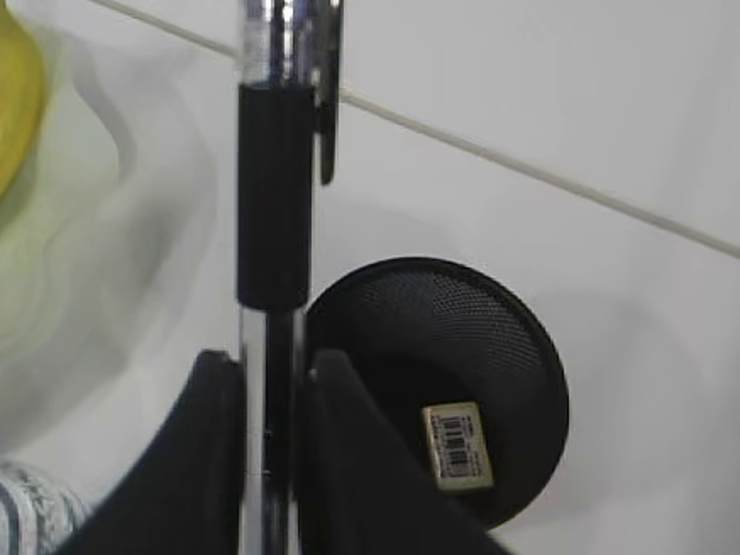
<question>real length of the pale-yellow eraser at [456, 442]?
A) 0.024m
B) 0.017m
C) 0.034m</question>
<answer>C</answer>
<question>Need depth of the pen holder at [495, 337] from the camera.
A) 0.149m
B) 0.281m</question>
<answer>B</answer>
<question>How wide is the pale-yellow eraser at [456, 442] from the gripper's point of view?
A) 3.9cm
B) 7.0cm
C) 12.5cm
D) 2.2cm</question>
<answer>D</answer>
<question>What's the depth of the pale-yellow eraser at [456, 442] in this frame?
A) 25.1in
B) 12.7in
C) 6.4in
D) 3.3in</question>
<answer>B</answer>
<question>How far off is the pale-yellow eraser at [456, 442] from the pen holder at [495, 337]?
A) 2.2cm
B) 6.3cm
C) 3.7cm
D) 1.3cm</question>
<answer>B</answer>
